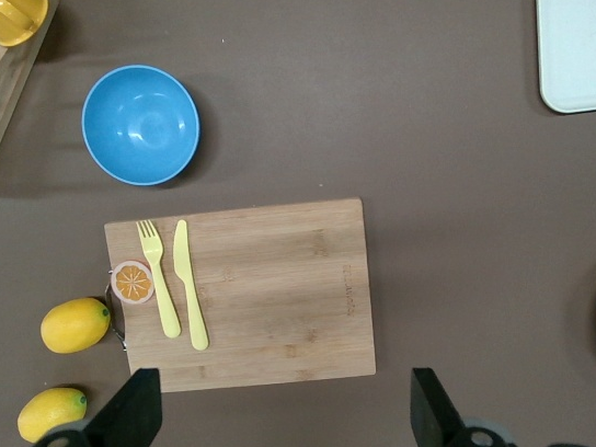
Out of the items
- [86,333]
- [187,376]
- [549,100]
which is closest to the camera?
[549,100]

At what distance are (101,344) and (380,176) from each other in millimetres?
439

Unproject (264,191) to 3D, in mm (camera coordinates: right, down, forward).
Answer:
(-42, -42, 545)

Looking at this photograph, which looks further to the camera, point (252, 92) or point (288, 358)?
point (288, 358)

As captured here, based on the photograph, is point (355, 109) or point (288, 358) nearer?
point (355, 109)

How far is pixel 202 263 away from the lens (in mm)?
551

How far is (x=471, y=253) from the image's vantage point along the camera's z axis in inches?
21.35

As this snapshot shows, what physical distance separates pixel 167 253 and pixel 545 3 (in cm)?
55.5

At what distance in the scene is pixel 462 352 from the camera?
56.4 centimetres

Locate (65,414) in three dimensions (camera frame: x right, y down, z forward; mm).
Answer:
(-300, 247, 558)

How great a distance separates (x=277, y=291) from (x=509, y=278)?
0.30 metres

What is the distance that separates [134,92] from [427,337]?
0.48 meters

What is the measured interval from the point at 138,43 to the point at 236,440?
1.787 ft

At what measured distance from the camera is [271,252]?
0.55 m

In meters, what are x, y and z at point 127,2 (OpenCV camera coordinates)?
(-0.208, -0.270, 0.518)

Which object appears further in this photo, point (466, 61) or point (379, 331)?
point (379, 331)

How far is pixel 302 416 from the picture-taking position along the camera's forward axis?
59.0cm

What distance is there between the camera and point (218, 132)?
1.761 ft

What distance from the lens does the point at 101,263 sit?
1.873ft

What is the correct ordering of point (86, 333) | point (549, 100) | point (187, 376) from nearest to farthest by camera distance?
1. point (549, 100)
2. point (86, 333)
3. point (187, 376)

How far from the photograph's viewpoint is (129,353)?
57.7 centimetres

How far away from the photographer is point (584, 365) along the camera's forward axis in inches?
21.97

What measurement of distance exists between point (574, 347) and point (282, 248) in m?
0.41
